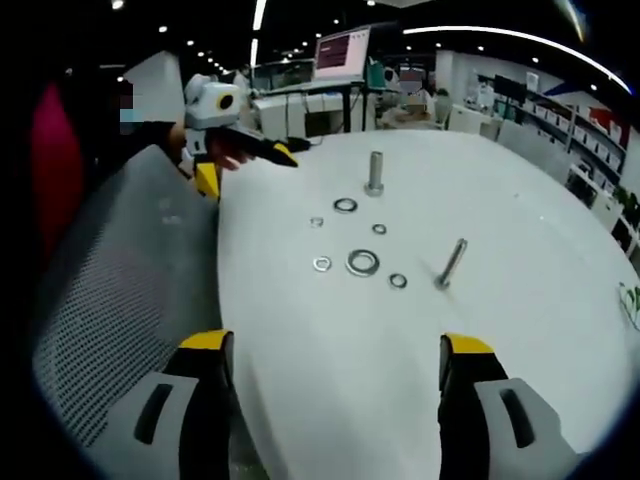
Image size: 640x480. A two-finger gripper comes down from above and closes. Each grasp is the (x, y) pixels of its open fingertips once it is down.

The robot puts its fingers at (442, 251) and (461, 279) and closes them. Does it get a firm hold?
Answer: Yes

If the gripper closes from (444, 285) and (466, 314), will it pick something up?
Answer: No

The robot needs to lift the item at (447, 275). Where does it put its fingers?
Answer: [[434, 263], [467, 267]]

